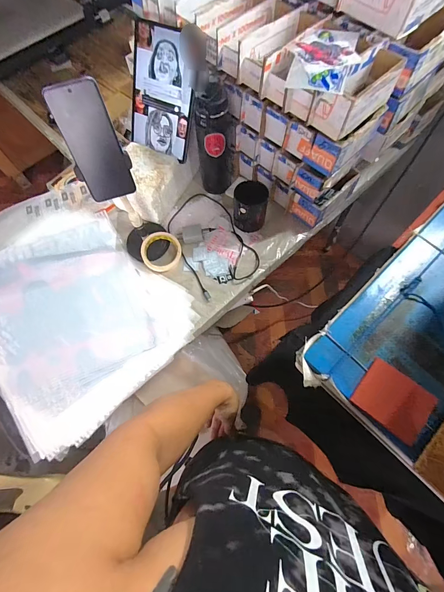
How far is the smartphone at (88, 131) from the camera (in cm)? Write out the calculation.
Opposite edges: (65, 81), (116, 197)
Physical size across the view: about 19.9 cm
Size in the image = sqrt((116 - 65)^2 + (197 - 81)^2) = 127 px
Focal length: about 300 px
Depth = focal length * physical size / size in the image = 300 * 19.9 / 127 = 47.0 cm
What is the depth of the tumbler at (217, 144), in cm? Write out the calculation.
Opposite edges: (212, 79), (219, 195)
Physical size across the view: about 27.0 cm
Size in the image = sqrt((219 - 212)^2 + (195 - 79)^2) = 116 px
Depth = focal length * physical size / size in the image = 300 * 27.0 / 116 = 69.8 cm
